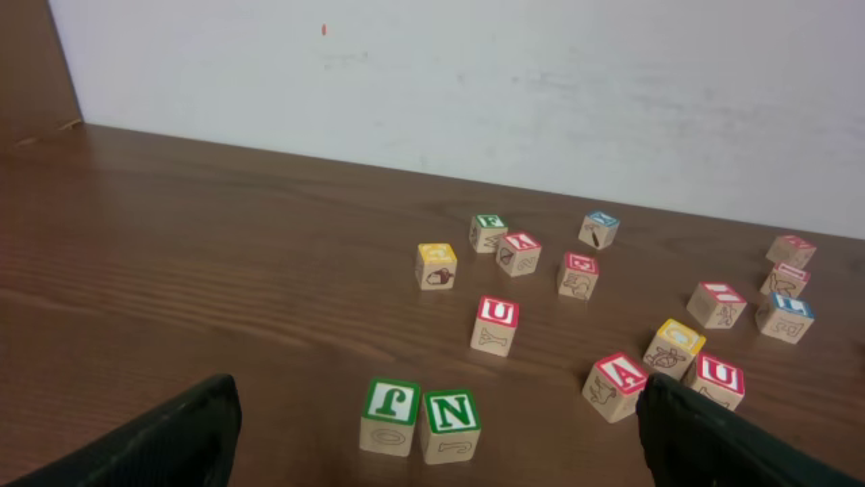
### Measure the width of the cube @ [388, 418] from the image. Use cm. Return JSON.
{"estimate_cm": 3.0}

